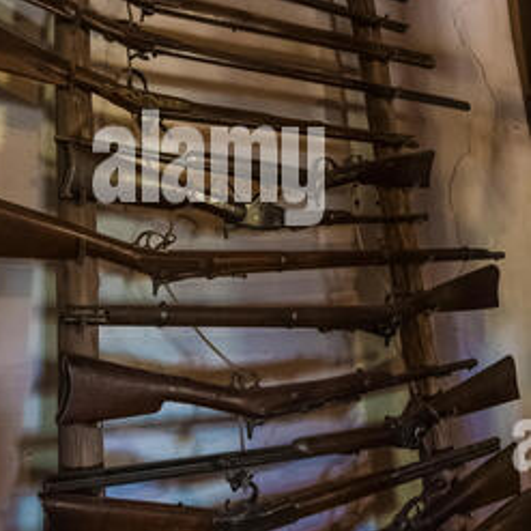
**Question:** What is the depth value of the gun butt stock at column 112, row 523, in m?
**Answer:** Around 1.49 m.

